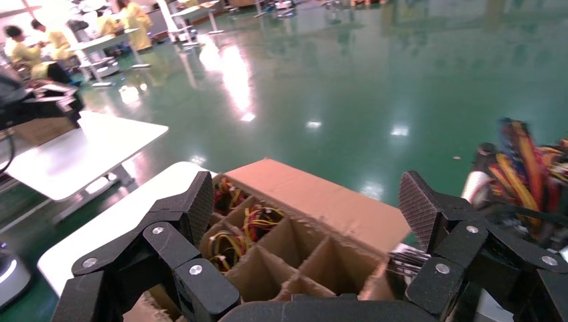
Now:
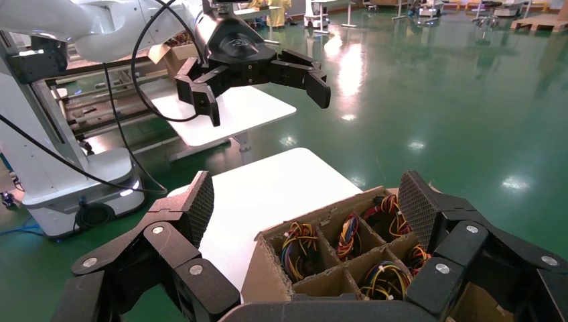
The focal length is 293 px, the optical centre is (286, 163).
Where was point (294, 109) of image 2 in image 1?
[166, 128]
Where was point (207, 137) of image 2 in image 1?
[76, 184]
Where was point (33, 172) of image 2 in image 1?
out of view
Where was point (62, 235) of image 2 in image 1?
out of view
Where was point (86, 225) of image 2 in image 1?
out of view
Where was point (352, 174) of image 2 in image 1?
hidden
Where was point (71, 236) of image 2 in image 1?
out of view
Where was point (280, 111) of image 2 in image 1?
[152, 134]
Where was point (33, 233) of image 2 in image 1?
out of view
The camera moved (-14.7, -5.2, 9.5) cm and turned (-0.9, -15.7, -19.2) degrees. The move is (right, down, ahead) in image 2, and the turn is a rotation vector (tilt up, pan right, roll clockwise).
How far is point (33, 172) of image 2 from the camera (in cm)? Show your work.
Same point in image 1: out of view, so can't triangulate
Estimated depth ≈ 135.6 cm
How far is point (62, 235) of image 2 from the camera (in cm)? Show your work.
Same point in image 1: out of view, so can't triangulate
Estimated depth ≈ 160.2 cm
